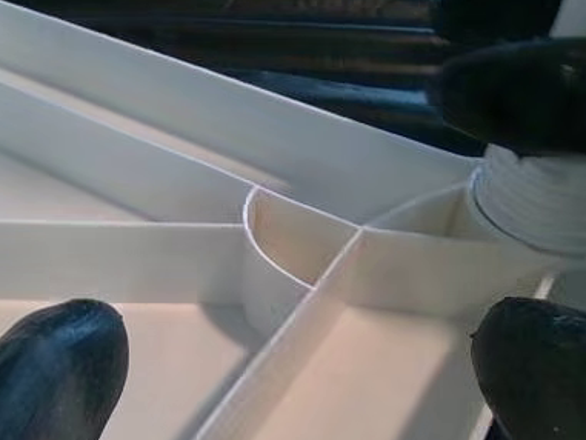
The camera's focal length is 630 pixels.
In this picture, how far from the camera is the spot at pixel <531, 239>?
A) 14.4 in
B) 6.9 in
B) 6.9 in

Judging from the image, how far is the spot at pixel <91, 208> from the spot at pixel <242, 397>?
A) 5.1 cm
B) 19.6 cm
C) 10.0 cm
C) 10.0 cm

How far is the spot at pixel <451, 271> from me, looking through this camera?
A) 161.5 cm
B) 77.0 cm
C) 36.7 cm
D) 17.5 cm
D) 17.5 cm

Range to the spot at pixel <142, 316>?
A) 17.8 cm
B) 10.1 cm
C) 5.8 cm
A) 17.8 cm

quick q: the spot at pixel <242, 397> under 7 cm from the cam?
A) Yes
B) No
B) No

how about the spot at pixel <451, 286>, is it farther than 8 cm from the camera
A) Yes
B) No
A) Yes

